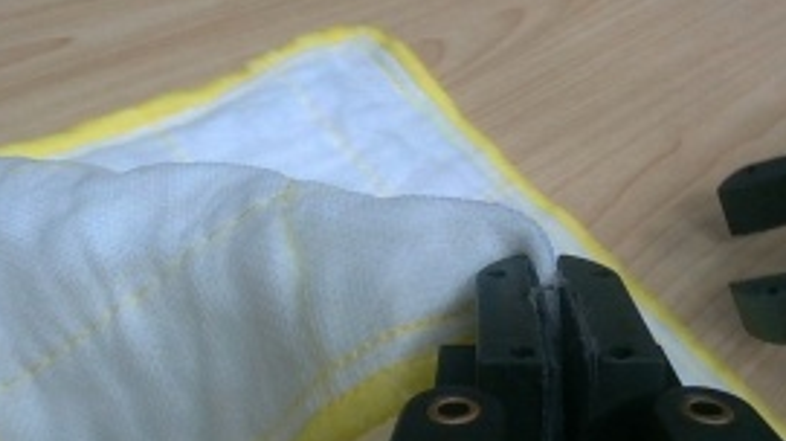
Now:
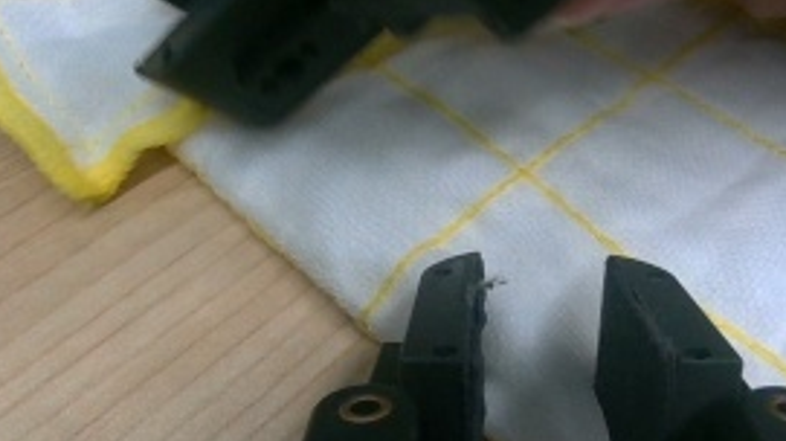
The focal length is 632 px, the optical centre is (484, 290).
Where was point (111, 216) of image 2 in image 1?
out of view
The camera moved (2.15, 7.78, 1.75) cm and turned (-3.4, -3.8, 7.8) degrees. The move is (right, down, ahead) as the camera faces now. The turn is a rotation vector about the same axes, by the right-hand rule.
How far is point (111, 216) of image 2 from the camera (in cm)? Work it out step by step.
Same point in image 1: out of view, so can't triangulate
Depth by eye ~ 12.3 cm
